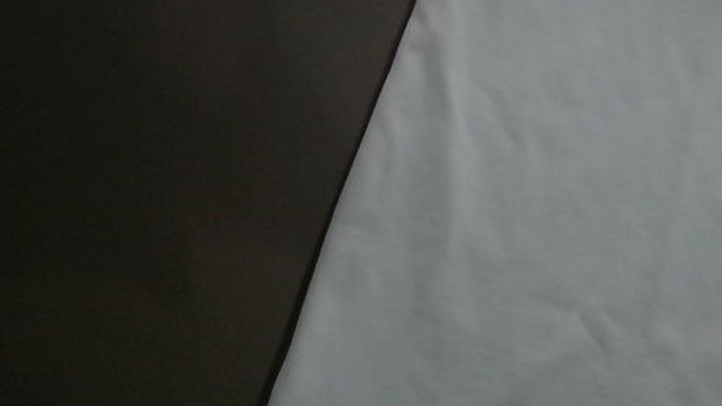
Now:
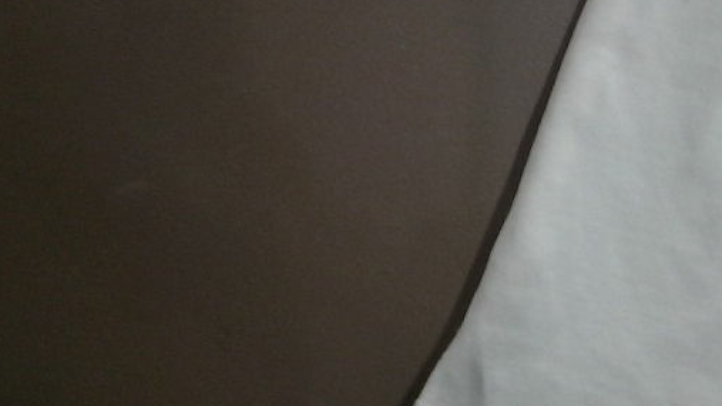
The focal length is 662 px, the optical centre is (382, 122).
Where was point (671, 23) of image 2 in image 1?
[405, 205]
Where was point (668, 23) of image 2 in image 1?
[403, 205]
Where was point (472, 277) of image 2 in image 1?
out of view
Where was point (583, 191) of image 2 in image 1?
[342, 336]
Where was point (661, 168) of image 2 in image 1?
[399, 314]
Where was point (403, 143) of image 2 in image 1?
[206, 312]
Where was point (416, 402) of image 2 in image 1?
out of view
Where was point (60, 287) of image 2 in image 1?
out of view
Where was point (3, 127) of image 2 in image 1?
out of view
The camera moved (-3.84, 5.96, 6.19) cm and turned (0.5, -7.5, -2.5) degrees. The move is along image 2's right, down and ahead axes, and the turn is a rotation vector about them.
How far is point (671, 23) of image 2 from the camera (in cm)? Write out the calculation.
Same point in image 1: (405, 205)
Lens distortion: small
Corrected for the turn = (405, 205) rotated by (-0.5, 7.5, 2.5) degrees = (489, 215)
Shift in y = 215 - 23 = 192 px
Pixels from centre = 215 - 122 = 93 px
Depth = (focal length × move down - pixels from centre × move ahead) / shift = (662 × 5.96 - 93 × 6.19) / 192 = (3945.52 - 575.67) / 192 = 3369.85 / 192 = 17.6 cm
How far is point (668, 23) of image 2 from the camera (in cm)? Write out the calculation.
Same point in image 1: (403, 205)
Lens distortion: small
Corrected for the turn = (403, 205) rotated by (-0.5, 7.5, 2.5) degrees = (487, 215)
Shift in y = 215 - 23 = 192 px
Pixels from centre = 215 - 122 = 93 px
Depth = (focal length × move down - pixels from centre × move ahead) / shift = (662 × 5.96 - 93 × 6.19) / 192 = (3945.52 - 575.67) / 192 = 3369.85 / 192 = 17.6 cm
